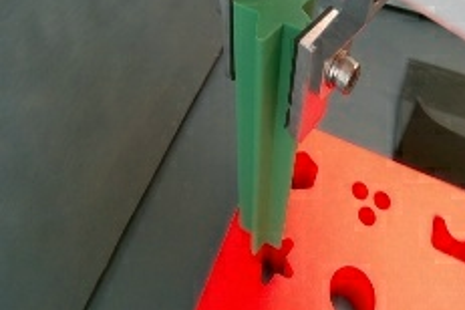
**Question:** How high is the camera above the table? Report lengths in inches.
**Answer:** Around 11.4 inches.

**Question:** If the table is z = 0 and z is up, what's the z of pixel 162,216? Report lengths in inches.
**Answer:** Around 0.0 inches.

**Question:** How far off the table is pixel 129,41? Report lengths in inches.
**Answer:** Around 3.0 inches.

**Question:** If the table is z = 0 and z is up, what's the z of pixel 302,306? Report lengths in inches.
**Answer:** Around 1.9 inches.

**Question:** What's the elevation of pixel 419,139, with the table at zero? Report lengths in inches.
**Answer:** Around 1.4 inches.

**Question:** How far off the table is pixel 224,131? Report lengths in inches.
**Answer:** Around 0.0 inches.

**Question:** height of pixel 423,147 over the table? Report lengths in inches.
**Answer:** Around 1.1 inches.

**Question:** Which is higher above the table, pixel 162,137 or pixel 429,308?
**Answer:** Pixel 429,308.

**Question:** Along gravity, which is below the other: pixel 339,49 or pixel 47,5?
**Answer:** Pixel 47,5.

